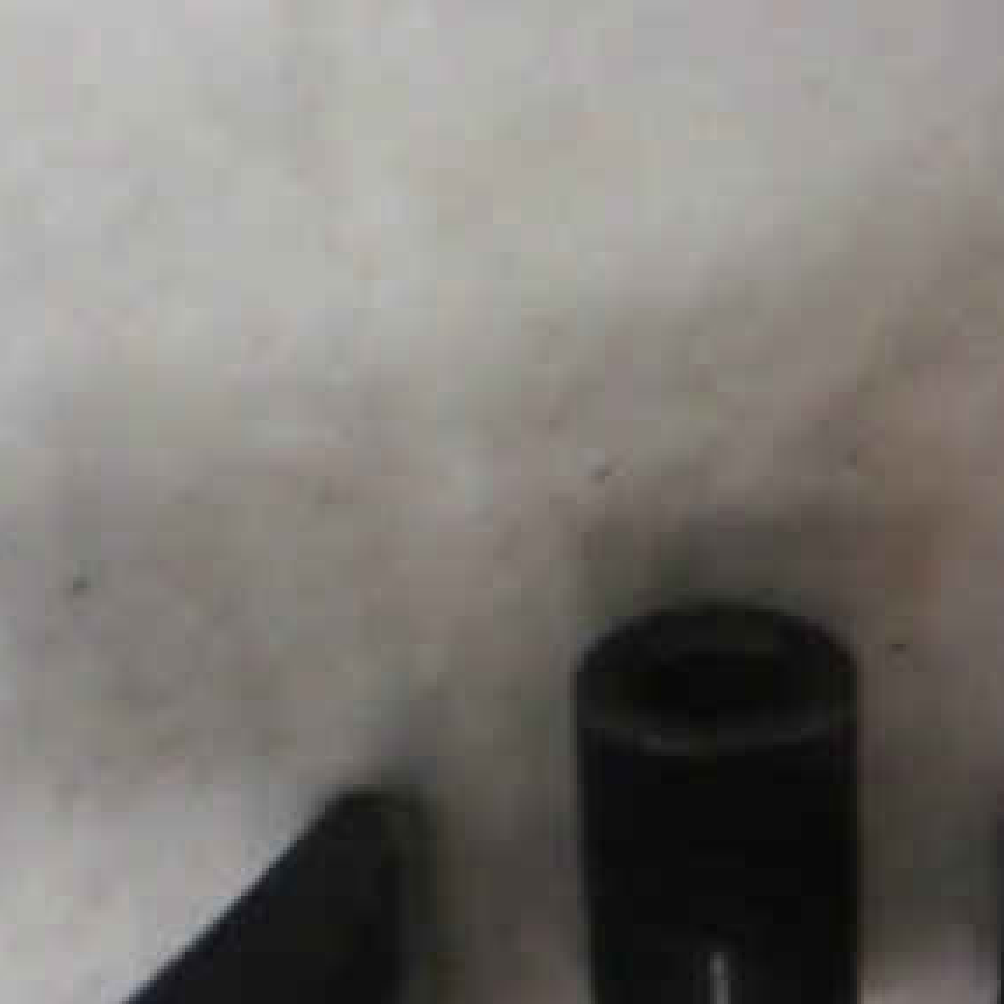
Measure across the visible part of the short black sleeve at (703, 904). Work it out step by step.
True span ≈ 1.7 cm
Endpoints: (585, 904), (858, 904)
Span in the image = 858 - 585 = 273 px
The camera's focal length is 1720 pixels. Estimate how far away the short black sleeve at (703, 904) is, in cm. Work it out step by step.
Depth = focal length * true span / span in the image = 1720 * 1.7 / 273 = 10.7 cm
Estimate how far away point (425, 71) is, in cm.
10.0
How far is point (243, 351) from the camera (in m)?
0.106
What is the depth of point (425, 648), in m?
0.115
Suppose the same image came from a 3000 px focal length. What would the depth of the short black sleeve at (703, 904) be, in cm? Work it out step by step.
Depth = focal length * true span / span in the image = 3000 * 1.7 / 273 = 18.7 cm
